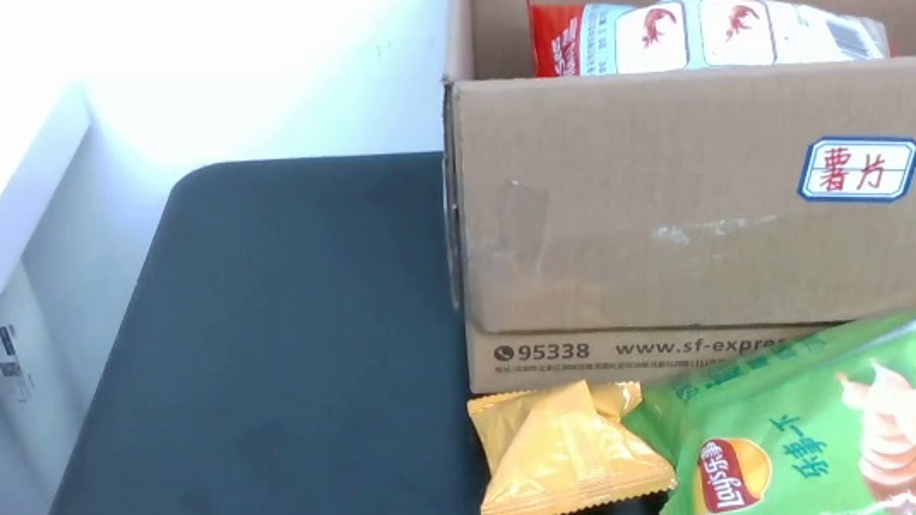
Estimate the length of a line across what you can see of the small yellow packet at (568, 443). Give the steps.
Real size ≈ 5.0 cm
Edges: (559, 387), (579, 510)
Size in the image = √((579 − 559)² + (510 − 387)²) = 125 px
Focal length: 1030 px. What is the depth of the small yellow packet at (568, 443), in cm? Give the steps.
Distance from the camera = focal length × real size ÷ size in the image = 1030 × 5.0 ÷ 125 = 41.2 cm
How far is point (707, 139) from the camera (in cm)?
35.0
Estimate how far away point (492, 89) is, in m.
0.344
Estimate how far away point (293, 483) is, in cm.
41.5
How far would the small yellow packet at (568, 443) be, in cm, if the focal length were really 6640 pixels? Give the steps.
Distance from the camera = focal length × real size ÷ size in the image = 6640 × 5.0 ÷ 125 = 265.6 cm
